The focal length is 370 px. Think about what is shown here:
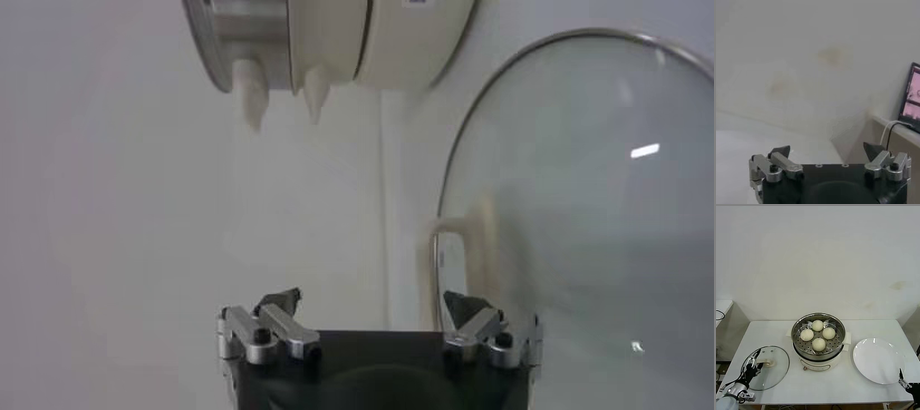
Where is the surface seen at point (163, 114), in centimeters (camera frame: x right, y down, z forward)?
(-31.2, -14.6, 58.3)

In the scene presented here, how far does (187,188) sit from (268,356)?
0.496 metres

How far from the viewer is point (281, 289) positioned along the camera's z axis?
0.573 m

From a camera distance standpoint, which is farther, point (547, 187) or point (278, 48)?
point (278, 48)

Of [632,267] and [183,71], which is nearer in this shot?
[632,267]

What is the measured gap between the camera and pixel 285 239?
583 millimetres

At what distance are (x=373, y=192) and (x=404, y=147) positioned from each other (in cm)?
13.7

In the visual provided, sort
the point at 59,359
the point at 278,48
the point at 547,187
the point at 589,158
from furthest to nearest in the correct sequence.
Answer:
the point at 59,359
the point at 278,48
the point at 547,187
the point at 589,158

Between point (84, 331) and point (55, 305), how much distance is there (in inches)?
2.29

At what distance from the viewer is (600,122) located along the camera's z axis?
0.188 m

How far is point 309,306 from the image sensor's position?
575 millimetres

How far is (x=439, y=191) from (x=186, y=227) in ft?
1.314

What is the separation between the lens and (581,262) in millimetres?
202

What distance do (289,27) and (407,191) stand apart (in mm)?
275

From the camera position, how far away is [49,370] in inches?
20.66

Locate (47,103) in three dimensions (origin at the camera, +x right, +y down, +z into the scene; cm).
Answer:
(-48.4, -15.9, 56.4)

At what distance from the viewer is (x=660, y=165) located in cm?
15.9

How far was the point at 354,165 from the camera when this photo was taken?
60.9 cm

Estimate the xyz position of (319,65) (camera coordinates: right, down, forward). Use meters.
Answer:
(-0.031, -0.112, 0.291)

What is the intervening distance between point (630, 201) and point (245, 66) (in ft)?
0.870

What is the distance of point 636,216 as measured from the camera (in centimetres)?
17.1

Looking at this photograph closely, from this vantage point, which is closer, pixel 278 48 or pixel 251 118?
pixel 278 48

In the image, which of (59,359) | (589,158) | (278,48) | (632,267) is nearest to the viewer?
(632,267)
